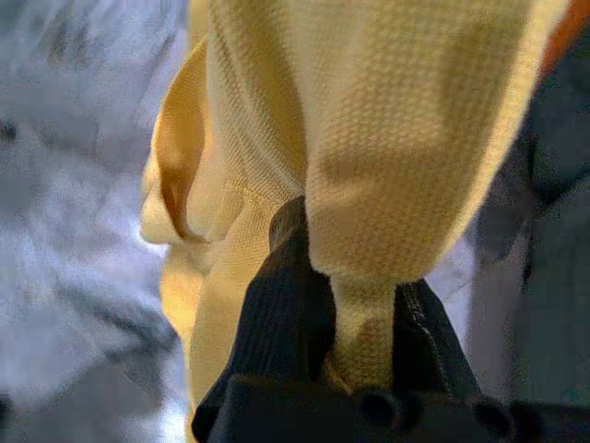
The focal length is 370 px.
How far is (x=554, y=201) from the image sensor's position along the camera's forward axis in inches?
31.03

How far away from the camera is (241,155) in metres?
0.097

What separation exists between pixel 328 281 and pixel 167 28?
1068 millimetres

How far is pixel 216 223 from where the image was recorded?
0.126m

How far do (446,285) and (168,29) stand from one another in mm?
909

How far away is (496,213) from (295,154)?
0.933 m

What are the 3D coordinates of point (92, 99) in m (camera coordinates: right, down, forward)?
(-0.449, -0.265, 0.832)

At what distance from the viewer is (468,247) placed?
83.5cm

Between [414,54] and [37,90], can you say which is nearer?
[414,54]

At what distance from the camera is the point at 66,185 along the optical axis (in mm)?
740

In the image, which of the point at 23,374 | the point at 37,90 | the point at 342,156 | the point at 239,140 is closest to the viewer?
the point at 342,156

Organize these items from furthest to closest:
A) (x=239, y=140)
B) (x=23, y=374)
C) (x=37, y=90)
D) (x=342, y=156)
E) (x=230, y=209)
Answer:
(x=37, y=90) → (x=23, y=374) → (x=230, y=209) → (x=239, y=140) → (x=342, y=156)

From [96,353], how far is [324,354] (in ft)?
2.296

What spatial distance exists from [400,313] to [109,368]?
2.290ft

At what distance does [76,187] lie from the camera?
740 millimetres

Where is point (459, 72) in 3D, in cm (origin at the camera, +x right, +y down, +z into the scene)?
(2.7, -2.4, 6.0)

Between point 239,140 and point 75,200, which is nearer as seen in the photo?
point 239,140

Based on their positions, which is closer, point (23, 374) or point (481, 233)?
point (23, 374)

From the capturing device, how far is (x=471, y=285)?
80.4 centimetres

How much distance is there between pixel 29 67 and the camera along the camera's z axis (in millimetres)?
841

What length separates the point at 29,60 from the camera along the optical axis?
0.848 meters

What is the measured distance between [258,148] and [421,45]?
0.041 m

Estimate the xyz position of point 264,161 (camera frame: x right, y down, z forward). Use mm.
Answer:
(-7, -14, 90)
